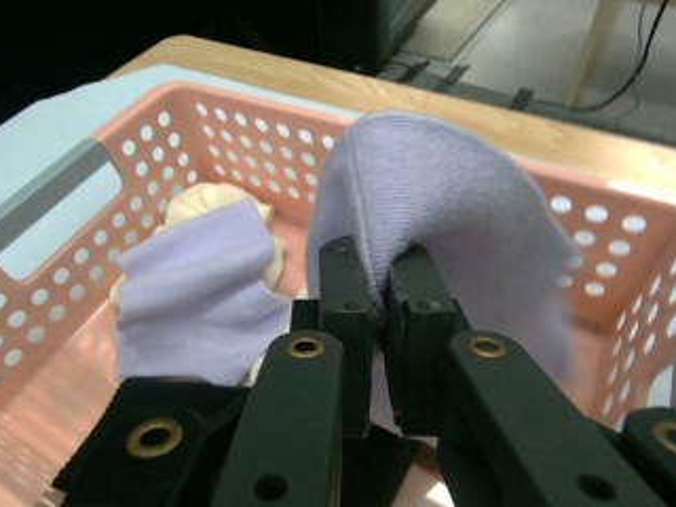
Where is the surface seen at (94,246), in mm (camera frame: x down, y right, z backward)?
(-4, -139, -259)

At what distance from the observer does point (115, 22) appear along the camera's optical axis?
1137 mm

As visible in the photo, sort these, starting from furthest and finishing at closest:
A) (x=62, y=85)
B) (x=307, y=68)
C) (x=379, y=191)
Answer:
(x=62, y=85), (x=307, y=68), (x=379, y=191)

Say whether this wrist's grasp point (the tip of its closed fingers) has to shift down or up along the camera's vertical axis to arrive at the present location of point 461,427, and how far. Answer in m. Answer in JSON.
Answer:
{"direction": "down", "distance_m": 0.021}

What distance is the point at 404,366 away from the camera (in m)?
0.081

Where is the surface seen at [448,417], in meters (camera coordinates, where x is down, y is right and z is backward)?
(0.027, 0.018, -0.075)

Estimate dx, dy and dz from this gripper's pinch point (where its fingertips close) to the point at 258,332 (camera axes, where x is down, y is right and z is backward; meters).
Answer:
(0.036, -0.050, -0.134)

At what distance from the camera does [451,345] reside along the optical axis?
0.073 m

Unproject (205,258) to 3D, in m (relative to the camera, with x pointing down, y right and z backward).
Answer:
(0.003, -0.070, -0.244)

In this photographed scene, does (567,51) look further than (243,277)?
Yes

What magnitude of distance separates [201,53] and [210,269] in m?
0.371

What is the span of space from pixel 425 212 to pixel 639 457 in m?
0.061

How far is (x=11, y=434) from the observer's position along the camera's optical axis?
0.736ft

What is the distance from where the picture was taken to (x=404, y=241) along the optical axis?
10.0 cm

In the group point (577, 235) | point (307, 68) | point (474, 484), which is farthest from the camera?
point (307, 68)

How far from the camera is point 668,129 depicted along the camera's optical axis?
1321 mm

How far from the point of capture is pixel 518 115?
392 millimetres

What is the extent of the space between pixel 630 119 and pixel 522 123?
1.249m

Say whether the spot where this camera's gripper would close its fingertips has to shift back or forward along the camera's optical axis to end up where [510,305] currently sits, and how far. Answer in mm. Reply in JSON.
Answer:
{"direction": "forward", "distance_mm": 37}

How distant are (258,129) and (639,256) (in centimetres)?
20.5

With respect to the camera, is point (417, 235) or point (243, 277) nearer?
point (417, 235)

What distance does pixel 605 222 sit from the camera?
203 mm

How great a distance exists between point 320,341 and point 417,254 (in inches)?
1.45

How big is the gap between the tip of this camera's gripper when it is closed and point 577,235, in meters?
0.146

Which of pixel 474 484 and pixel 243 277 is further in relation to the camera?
pixel 243 277

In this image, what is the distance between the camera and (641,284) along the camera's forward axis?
20.8 centimetres

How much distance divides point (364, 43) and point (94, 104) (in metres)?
1.149
